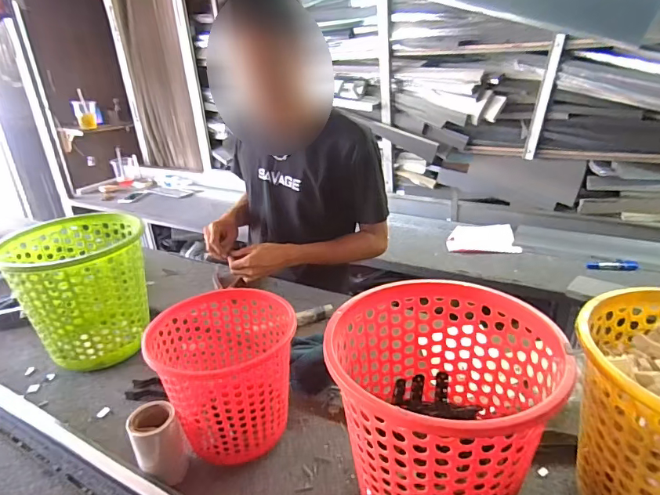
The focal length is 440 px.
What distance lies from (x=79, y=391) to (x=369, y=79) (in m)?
1.64

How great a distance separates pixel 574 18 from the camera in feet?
4.68

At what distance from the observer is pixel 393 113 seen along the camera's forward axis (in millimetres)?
1961

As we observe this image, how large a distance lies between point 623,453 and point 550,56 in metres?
1.54

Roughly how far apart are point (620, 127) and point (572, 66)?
27.8 cm

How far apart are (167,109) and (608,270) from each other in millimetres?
2450

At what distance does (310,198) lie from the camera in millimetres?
1084

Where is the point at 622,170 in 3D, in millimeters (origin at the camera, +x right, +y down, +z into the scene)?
(1063, -280, 1597)

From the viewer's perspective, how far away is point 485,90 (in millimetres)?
1702

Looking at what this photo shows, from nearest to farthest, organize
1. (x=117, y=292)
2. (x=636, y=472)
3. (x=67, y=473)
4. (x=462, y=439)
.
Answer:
(x=462, y=439)
(x=636, y=472)
(x=67, y=473)
(x=117, y=292)

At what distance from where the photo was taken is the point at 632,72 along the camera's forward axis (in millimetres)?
1456

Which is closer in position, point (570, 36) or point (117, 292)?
point (117, 292)

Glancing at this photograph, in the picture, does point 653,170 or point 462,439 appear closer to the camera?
point 462,439

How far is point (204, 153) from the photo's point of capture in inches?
104.48

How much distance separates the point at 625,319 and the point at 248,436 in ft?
1.70

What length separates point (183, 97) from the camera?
8.546 ft

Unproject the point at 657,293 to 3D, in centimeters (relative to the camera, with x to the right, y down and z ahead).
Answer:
(41.3, 5.8, 55.5)

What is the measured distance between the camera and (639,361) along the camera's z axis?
47.5 centimetres

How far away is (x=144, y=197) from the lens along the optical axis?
8.779 ft

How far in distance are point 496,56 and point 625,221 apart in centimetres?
79.3

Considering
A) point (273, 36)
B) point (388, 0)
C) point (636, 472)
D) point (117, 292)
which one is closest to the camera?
point (636, 472)

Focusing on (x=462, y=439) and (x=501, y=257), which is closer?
(x=462, y=439)

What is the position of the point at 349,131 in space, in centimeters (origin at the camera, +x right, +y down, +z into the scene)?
(4.4, -26.7, 100.8)
